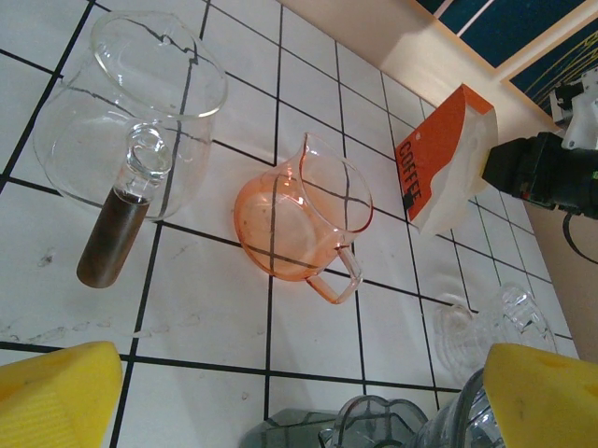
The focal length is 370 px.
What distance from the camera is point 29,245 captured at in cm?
22.6

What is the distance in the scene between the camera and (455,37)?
0.583 metres

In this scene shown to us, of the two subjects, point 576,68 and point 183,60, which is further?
point 576,68

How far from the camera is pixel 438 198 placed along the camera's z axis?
0.431 meters

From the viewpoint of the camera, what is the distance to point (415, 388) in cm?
36.2

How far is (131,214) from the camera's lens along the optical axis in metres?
0.188

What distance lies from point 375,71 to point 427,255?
0.329m

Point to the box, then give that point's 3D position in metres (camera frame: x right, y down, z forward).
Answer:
(439,159), at (0.171, -0.080, 0.441)

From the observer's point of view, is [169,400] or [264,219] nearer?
[169,400]

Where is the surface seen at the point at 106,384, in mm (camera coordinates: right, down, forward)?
(-46, 38, 88)

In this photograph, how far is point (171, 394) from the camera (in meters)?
0.237

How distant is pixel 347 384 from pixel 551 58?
64.6 cm

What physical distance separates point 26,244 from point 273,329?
0.180 m

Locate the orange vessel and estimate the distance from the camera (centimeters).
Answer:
[299,225], 36.5 centimeters

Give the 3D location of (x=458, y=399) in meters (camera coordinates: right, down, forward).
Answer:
(0.061, 0.065, 0.139)

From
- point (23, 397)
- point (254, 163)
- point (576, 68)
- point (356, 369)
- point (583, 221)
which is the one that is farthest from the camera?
point (583, 221)

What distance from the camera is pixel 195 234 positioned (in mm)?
295

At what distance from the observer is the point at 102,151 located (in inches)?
10.94

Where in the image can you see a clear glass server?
(132, 112)

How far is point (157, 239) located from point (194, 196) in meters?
0.052
